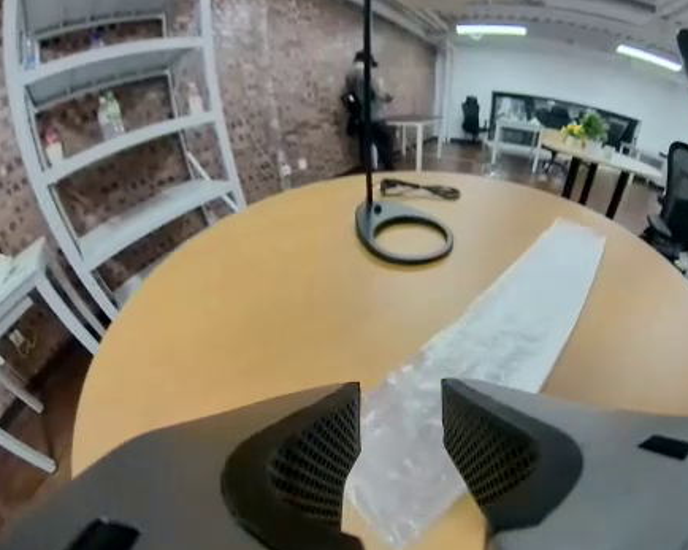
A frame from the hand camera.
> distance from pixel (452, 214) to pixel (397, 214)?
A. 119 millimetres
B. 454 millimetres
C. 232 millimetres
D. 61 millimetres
A. 119 millimetres
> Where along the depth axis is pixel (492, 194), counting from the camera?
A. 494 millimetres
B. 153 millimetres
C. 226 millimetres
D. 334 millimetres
A. 494 millimetres
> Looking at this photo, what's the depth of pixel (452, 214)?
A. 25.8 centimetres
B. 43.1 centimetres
B. 43.1 centimetres
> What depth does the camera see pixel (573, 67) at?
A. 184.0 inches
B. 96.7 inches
B. 96.7 inches
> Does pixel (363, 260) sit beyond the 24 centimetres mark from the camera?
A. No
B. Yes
B. Yes
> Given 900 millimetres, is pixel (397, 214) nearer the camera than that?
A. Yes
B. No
A. Yes
